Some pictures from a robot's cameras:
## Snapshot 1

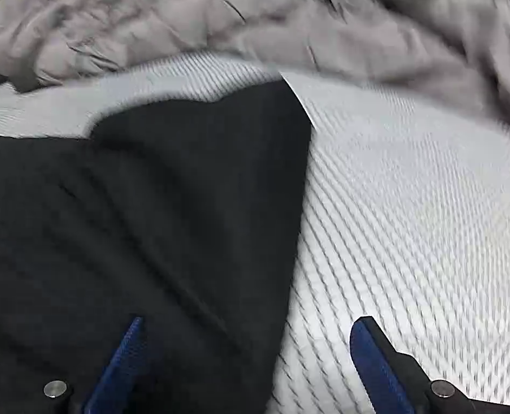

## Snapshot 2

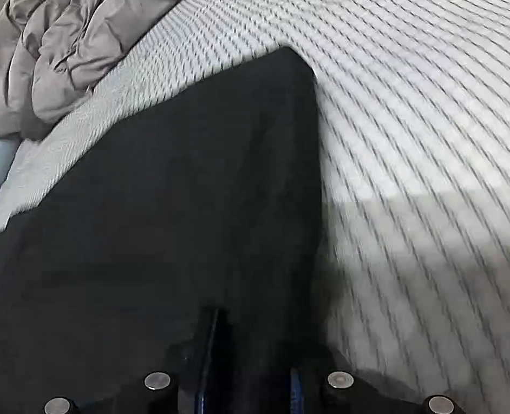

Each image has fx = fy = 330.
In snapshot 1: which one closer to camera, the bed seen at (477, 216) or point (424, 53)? Closer: the bed seen at (477, 216)
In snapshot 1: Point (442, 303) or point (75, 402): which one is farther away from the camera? That would be point (442, 303).
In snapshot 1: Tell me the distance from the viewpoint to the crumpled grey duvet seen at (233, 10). About 60.6 centimeters from the camera.
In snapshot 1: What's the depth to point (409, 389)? Roughly 6.9 centimeters from the viewpoint.
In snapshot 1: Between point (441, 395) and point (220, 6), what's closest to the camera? Point (441, 395), it seems.
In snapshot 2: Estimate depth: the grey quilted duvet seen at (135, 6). The camera is 44.6 centimeters from the grey quilted duvet seen at (135, 6).
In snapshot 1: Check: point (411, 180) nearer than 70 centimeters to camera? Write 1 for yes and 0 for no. 1
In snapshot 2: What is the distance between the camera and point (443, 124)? Maybe 13.4 centimeters.
